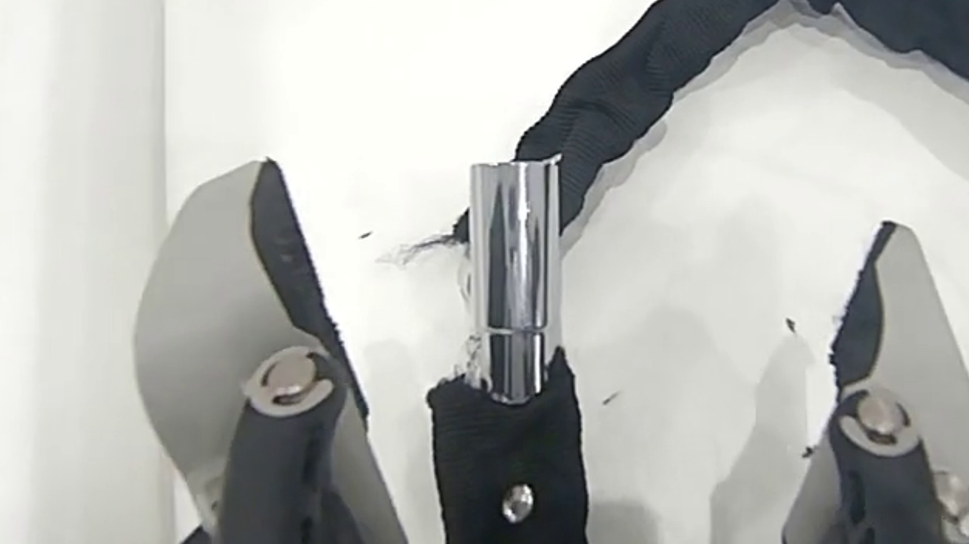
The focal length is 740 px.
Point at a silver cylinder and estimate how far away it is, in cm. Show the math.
Location: (512, 201)
Edges: (514, 163), (514, 402)
Size in the image = 402 - 163 = 239 px
Actual size ≈ 4.7 cm
Distance = focal length · actual size / size in the image = 740 · 4.7 / 239 = 14.6 cm
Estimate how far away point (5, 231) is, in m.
0.157
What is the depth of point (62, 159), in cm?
16.9
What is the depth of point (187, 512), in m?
0.166
